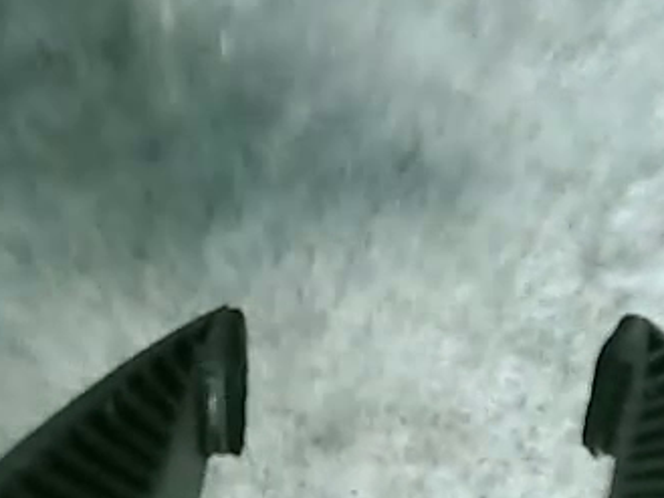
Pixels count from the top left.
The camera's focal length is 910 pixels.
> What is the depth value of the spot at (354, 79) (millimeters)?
about 149 millimeters
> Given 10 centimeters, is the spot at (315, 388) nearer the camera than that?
no
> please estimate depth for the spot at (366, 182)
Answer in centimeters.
about 15.2 centimeters
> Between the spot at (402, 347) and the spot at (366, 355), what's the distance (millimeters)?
about 6 millimeters
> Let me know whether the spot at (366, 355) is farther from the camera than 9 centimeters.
yes
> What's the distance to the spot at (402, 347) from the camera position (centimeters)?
about 15.7 centimeters
